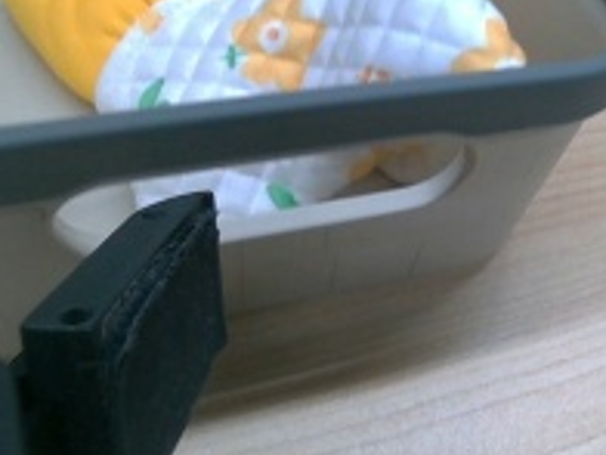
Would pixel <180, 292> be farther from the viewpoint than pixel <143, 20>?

no

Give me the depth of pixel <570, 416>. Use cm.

17.9 cm

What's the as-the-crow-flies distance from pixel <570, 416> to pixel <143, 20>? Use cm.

16.9 cm

